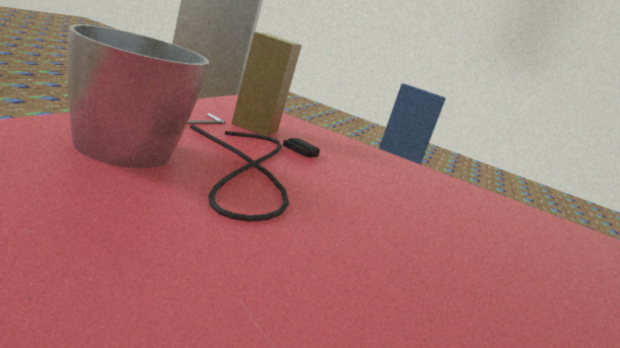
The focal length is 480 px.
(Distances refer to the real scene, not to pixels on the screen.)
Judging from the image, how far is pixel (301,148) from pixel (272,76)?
Roughly 3.5 inches.

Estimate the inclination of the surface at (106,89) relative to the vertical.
Roughly 8°.

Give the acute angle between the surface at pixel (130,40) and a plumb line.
Roughly 3°.

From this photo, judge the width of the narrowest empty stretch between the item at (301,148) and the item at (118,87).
Roughly 5.6 inches.

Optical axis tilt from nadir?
Roughly 72°.

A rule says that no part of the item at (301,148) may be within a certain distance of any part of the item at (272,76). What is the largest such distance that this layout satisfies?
Roughly 1.1 inches.

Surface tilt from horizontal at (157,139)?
Roughly 78°.

